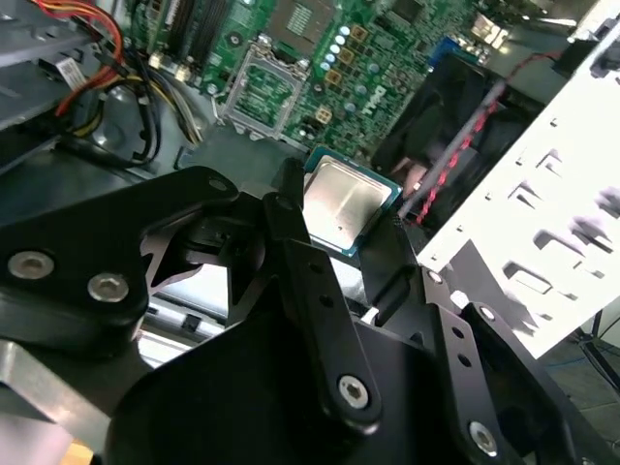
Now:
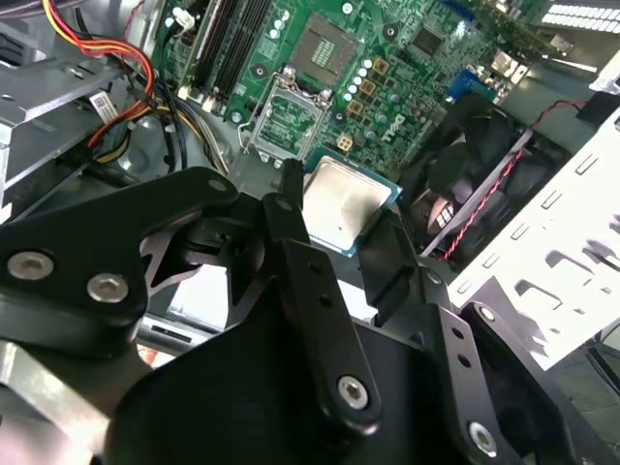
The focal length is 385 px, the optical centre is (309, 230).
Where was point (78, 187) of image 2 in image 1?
[51, 162]
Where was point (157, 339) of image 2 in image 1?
hidden
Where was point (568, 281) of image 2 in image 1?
[557, 263]
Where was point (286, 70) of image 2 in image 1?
[261, 38]
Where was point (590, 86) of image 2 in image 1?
[568, 39]
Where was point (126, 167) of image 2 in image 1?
[101, 142]
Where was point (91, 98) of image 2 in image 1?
[58, 64]
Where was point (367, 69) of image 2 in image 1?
[345, 37]
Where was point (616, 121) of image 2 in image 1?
[591, 67]
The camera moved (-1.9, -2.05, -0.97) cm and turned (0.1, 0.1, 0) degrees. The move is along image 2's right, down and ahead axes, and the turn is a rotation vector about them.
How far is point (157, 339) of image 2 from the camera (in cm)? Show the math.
In image 1: hidden, so can't triangulate
Depth ≈ 25.2 cm
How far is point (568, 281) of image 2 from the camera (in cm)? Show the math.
In image 1: (557, 263)
Lens distortion: small
Corrected for the turn = (557, 263) rotated by (-0.1, -0.1, 0) degrees = (556, 264)
Disparity in y = 264 − 281 = -17 px
Pixels from centre = 264 − 230 = 34 px
Depth = (focal length × move down − pixels from centre × move ahead) ÷ disparity = (385 × (-2.05) − 34 × (-0.97)) ÷ (-17) = (-789.25 − (-32.98)) ÷ (-17) = -756.27 ÷ (-17) = 44.5 cm
